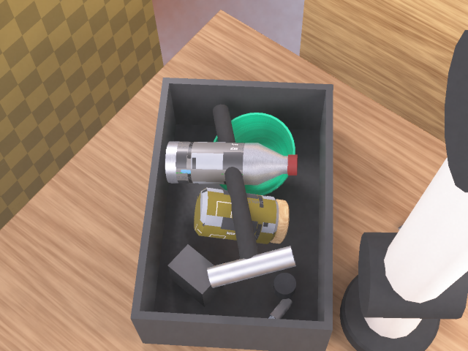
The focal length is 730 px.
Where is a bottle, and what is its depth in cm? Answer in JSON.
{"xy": [223, 157], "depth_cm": 103.5}
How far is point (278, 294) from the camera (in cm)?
104.7
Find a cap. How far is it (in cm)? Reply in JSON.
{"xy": [284, 285], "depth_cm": 104.4}
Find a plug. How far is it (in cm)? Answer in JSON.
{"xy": [281, 308], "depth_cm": 105.4}
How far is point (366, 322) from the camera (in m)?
1.025
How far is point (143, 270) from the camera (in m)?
0.978
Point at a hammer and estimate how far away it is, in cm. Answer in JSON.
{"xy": [243, 224], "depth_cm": 96.7}
